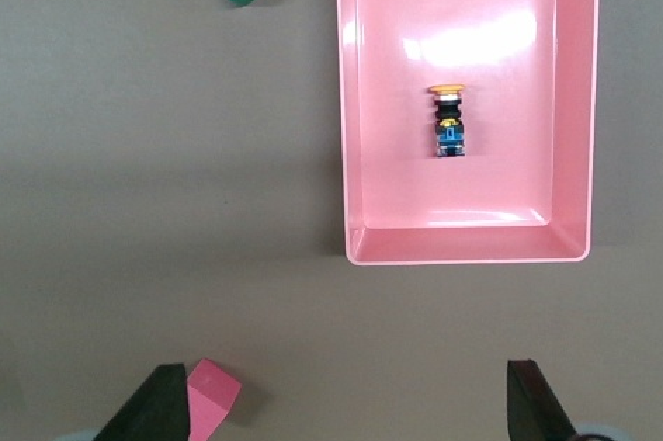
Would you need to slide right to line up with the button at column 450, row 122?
Yes.

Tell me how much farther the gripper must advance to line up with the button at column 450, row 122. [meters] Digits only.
0.423

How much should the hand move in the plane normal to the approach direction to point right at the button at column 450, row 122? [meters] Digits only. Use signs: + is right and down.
[0.085, -0.063]

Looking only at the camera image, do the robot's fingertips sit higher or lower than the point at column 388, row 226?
Lower.

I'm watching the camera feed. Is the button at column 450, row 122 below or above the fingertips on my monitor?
Above.

